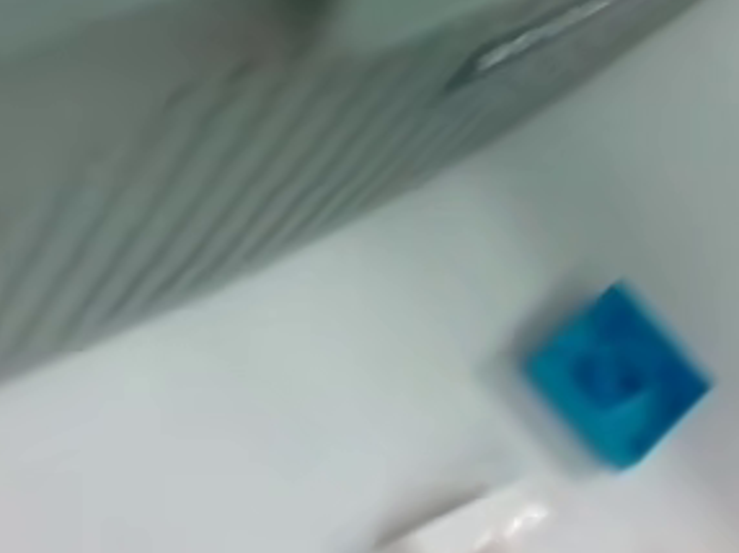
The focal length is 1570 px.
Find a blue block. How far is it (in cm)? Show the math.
Location: (613, 370)
Endpoints: (569, 324), (665, 432)
Size in the image = √((665 - 569)² + (432 - 324)²) = 144 px
Real size ≈ 3.1 cm
Depth = focal length × real size / size in the image = 1570 × 3.1 / 144 = 33.8 cm
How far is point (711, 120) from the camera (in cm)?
40.8
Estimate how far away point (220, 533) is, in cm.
31.8
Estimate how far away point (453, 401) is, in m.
0.349
